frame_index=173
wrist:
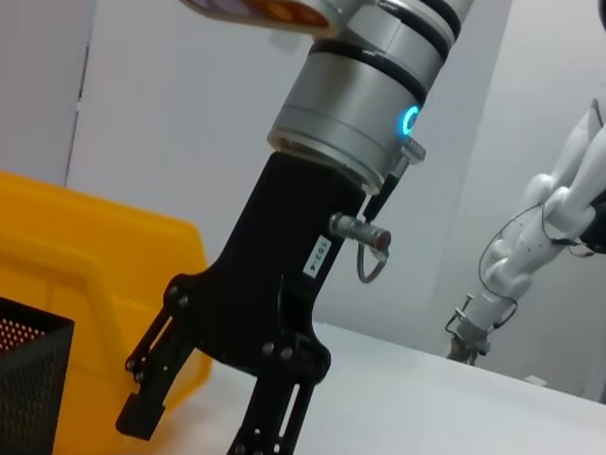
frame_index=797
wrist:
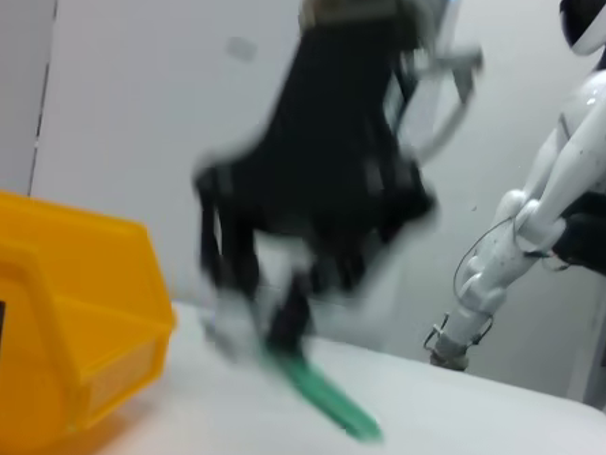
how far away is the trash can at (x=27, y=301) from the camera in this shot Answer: about 42 centimeters
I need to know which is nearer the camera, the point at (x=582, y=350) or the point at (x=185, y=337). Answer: the point at (x=185, y=337)
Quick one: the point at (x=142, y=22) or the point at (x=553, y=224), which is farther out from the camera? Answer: the point at (x=553, y=224)
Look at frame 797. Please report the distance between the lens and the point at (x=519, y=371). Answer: about 257 centimeters
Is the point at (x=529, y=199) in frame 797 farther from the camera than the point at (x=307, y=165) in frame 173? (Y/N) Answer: Y
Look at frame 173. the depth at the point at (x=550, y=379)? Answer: about 257 centimeters
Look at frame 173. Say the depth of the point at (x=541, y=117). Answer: about 246 centimeters
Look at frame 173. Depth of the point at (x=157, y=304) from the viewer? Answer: about 54 centimeters
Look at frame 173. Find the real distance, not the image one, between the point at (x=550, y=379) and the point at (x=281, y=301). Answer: about 238 centimeters
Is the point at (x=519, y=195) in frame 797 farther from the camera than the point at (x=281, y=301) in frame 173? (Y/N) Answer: Y
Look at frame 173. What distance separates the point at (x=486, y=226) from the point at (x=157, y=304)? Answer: about 209 centimeters
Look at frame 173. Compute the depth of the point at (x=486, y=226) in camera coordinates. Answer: about 253 centimeters
